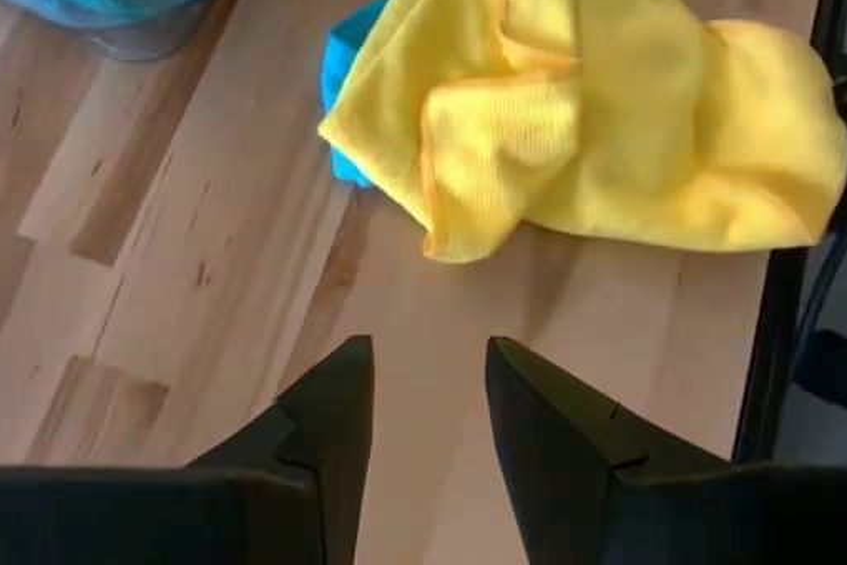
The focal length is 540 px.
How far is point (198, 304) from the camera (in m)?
0.24
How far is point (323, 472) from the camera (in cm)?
6.0
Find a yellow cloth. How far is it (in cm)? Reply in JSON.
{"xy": [552, 105], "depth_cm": 22.9}
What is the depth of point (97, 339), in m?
0.23
